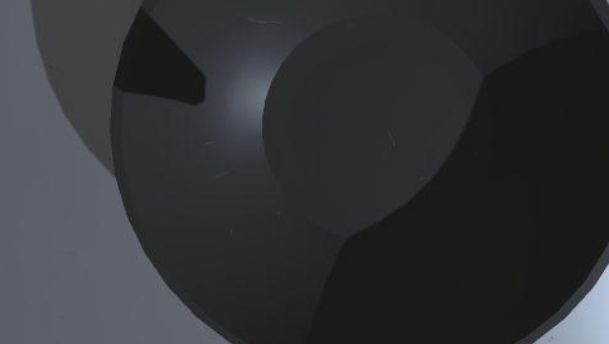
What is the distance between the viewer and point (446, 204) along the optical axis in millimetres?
184

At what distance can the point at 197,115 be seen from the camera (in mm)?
175

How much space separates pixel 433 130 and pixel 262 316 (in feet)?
0.259

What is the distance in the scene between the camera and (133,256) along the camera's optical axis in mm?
216

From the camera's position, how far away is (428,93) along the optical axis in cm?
17.4

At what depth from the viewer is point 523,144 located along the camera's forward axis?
167 mm

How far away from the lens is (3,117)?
0.208 meters

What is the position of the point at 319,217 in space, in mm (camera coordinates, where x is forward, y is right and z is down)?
(193, 5, 15)

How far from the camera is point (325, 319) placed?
0.182 meters

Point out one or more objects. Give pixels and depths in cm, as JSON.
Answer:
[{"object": "bowl", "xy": [377, 131], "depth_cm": 18.1}]

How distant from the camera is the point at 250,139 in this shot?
18.6cm

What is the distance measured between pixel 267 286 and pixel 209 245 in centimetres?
2.3

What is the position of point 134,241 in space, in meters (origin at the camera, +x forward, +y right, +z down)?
(0.214, -0.061, 0.025)
